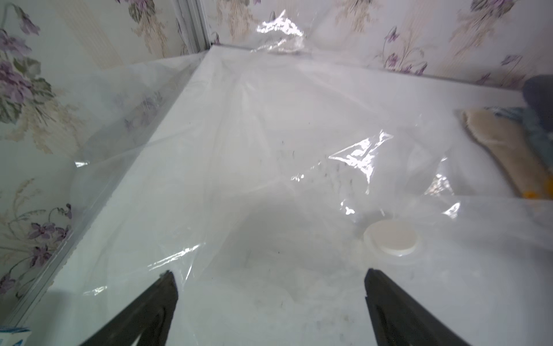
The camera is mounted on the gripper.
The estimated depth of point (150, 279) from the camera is 194 millimetres.
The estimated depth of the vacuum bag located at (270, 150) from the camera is 275 millimetres.
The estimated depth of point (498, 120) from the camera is 275 millimetres.
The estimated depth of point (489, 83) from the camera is 387 millimetres.
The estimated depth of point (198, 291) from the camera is 188 millimetres.
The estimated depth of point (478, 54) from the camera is 358 millimetres.
